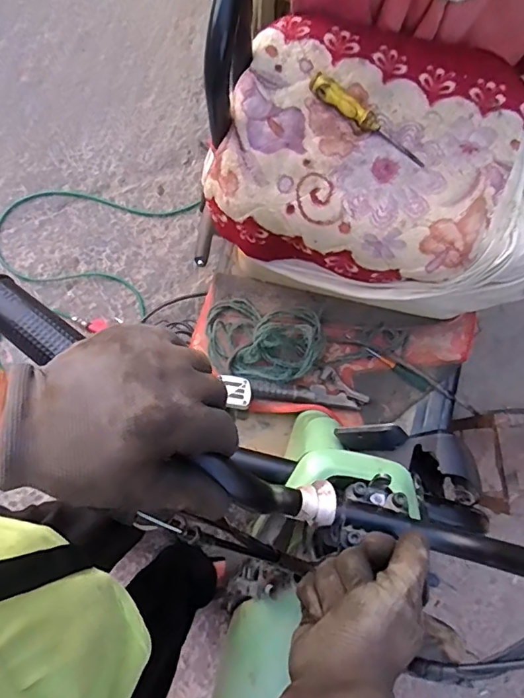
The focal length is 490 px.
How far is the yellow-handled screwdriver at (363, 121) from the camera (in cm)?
73.3
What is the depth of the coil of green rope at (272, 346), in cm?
106.5
